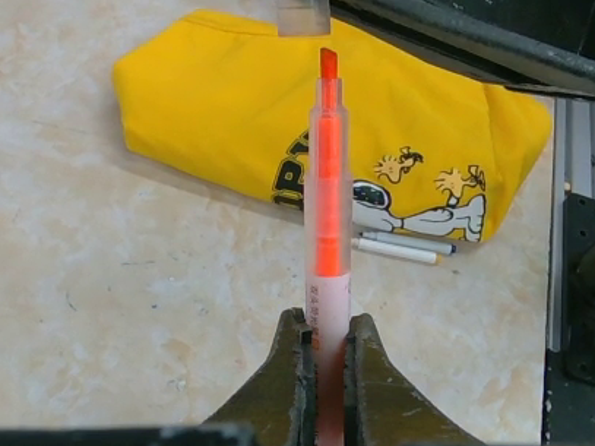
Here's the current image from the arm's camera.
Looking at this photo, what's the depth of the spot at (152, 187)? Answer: Approximately 0.482 meters.
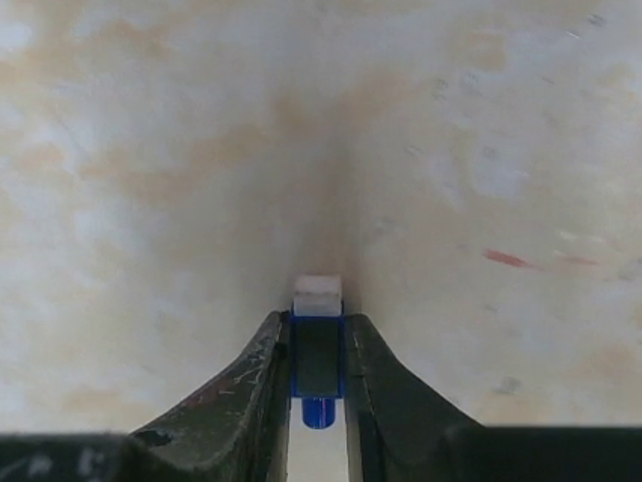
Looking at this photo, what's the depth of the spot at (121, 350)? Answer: Approximately 0.164 meters.
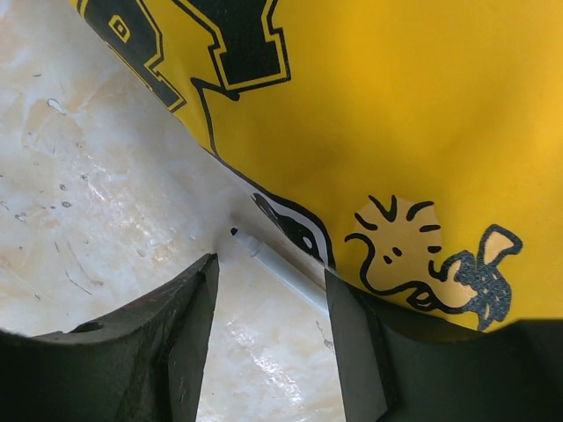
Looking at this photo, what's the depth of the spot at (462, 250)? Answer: Approximately 0.081 meters.
